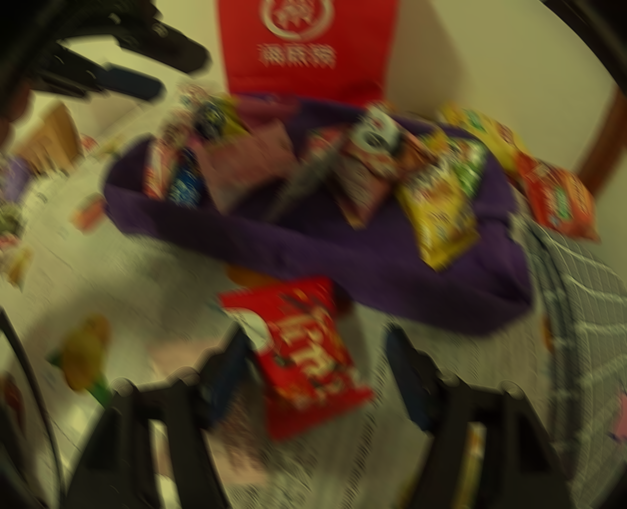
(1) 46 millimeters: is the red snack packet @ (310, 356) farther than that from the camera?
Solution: yes
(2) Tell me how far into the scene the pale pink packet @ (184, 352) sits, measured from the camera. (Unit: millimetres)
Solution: 107
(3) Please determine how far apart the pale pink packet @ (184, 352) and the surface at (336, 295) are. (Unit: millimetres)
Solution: 89
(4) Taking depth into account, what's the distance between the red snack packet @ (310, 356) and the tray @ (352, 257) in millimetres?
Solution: 48
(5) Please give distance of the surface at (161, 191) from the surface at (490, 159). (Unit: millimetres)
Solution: 300
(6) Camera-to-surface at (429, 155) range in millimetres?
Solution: 127
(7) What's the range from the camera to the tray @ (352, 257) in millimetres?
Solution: 111
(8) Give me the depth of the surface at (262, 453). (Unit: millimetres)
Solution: 89
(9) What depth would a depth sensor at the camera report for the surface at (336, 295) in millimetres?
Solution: 135
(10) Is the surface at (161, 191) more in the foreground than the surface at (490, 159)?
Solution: yes
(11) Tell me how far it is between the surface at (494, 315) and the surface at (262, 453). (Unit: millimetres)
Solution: 139
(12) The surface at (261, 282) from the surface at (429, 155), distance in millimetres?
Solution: 129
